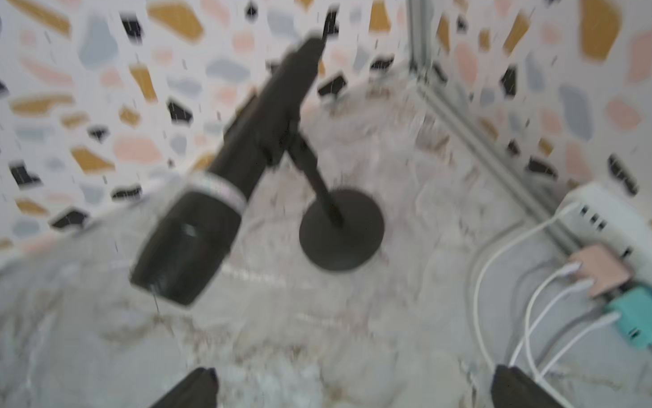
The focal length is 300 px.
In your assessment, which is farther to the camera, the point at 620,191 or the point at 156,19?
the point at 156,19

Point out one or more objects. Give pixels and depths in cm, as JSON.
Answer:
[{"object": "white power strip", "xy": [646, 251], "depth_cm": 25.3}]

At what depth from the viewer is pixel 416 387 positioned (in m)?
0.282

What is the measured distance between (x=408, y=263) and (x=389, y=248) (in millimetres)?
29

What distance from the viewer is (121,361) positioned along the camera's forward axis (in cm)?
39.5

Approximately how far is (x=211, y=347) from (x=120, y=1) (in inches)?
15.57

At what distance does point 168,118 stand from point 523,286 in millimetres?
526

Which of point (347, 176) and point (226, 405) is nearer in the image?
point (226, 405)

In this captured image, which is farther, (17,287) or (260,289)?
(17,287)

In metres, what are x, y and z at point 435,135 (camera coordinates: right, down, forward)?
(0.162, -0.092, 0.425)

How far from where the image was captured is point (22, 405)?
0.406 metres

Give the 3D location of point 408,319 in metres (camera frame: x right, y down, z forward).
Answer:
(0.091, 0.117, 0.314)

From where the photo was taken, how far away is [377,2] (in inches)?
18.31

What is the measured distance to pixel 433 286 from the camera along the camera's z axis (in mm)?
323

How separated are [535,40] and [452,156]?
150 mm

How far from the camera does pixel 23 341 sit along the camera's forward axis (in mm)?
455

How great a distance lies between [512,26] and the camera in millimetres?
326

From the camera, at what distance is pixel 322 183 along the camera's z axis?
1.046 ft
